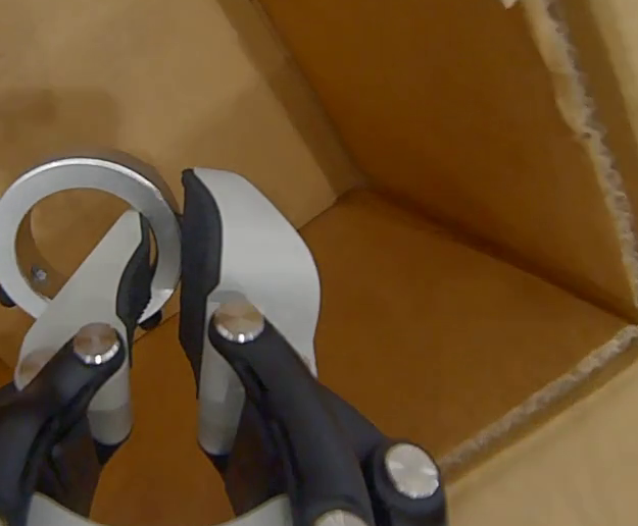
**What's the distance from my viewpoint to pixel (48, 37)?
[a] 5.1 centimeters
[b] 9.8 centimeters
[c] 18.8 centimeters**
[c] 18.8 centimeters

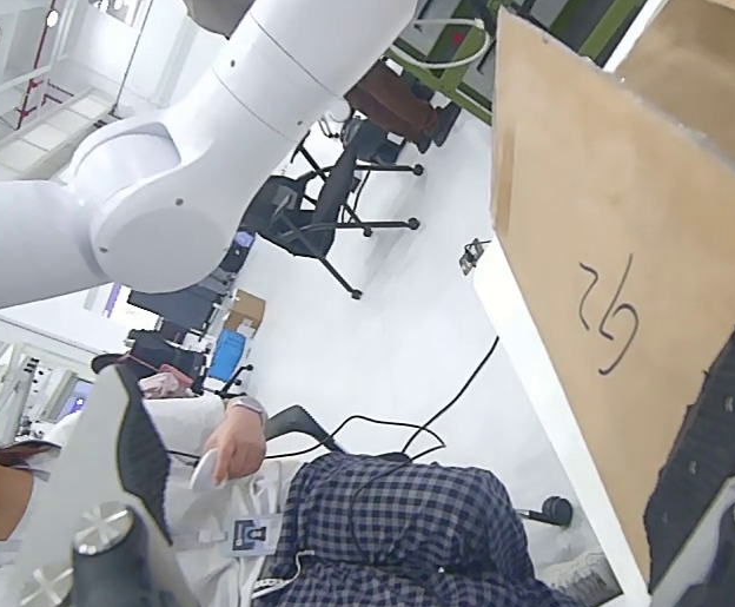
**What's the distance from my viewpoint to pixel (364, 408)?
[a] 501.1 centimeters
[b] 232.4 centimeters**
[b] 232.4 centimeters

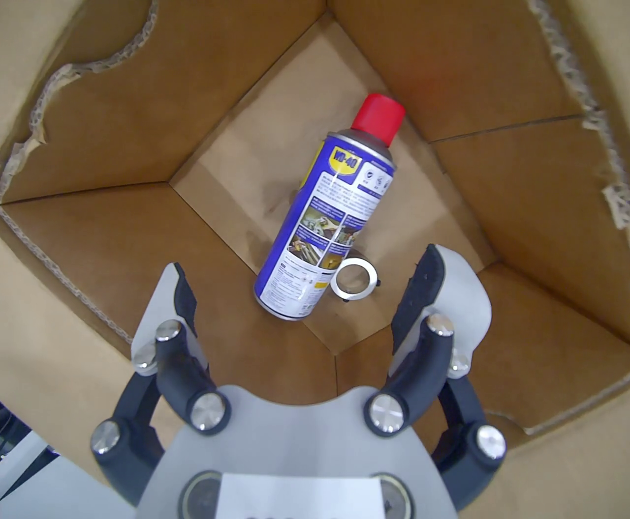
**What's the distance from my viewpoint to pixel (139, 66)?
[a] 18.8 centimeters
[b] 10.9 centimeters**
[b] 10.9 centimeters

